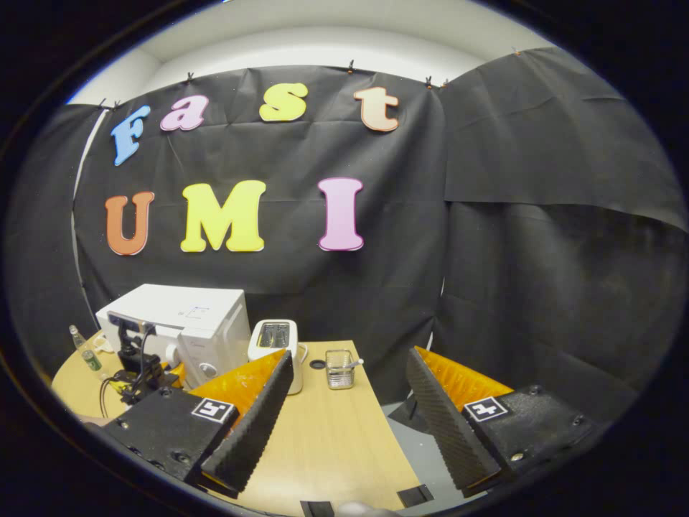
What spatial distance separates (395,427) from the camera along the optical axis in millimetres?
915

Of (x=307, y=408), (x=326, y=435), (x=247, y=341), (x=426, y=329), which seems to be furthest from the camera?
(x=426, y=329)

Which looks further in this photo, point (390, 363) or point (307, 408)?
point (390, 363)

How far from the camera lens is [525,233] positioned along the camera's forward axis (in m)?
0.499

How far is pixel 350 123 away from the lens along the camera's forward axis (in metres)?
0.788

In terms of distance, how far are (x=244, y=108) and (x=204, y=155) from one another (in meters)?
0.285

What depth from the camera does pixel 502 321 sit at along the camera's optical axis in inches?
23.09

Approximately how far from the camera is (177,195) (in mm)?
715

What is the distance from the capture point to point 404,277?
0.926m

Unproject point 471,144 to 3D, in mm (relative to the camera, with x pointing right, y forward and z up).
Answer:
(483, 673, 497)

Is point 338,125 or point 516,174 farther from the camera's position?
point 338,125

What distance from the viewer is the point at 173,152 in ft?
2.191

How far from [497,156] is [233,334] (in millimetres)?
1023

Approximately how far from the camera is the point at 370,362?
98.7 cm

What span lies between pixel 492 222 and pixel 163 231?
1236 mm

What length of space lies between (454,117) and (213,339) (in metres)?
1.222

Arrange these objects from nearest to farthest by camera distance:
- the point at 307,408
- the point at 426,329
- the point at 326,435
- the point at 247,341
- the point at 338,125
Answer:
the point at 326,435
the point at 307,408
the point at 247,341
the point at 338,125
the point at 426,329

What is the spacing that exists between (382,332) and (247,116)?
121.5 cm

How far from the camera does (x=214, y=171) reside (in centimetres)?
74.6

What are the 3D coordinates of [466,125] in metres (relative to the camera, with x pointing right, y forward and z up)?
(0.488, 0.671, 0.611)

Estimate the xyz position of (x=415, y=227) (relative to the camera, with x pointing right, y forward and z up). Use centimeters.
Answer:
(29.3, 90.1, 14.3)

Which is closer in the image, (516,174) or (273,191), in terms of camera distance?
(516,174)

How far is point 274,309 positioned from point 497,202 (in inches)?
36.62
